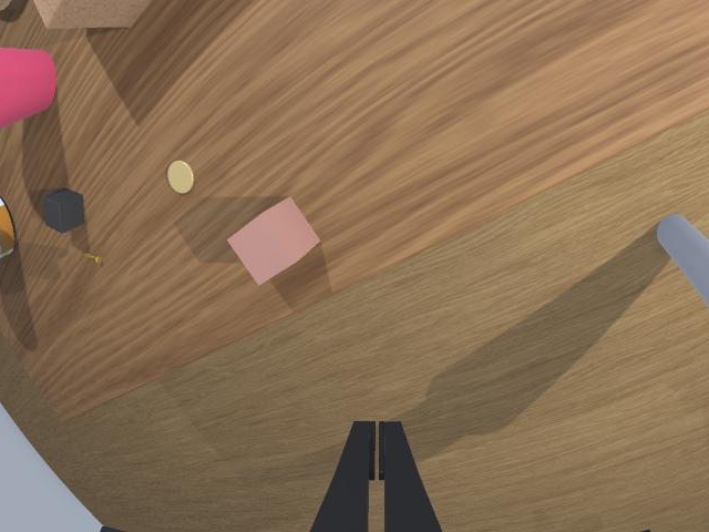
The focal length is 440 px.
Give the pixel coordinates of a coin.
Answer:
(181, 176)

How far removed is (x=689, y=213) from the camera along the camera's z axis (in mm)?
824

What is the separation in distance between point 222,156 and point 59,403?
50.4 cm

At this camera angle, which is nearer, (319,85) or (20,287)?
(319,85)

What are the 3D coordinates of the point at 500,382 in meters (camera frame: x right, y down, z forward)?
(0.417, 0.337, 1.181)

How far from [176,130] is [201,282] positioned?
110 millimetres

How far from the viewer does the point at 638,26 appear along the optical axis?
154 millimetres

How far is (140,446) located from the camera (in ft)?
6.901

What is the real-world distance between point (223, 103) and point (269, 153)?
0.143ft

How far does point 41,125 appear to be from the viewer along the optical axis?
30.7cm

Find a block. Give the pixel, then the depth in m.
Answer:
[274, 241], 0.231 m

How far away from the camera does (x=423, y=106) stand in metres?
0.208

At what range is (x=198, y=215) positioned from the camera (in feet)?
0.926

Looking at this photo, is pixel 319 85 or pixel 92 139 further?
pixel 92 139

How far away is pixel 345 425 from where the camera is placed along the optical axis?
4.764 ft

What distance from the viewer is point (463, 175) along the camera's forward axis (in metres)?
0.215

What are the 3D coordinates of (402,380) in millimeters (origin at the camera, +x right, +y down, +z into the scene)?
(145, 347, 1290)

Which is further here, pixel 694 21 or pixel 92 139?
pixel 92 139

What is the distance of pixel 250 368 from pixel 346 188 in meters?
1.364
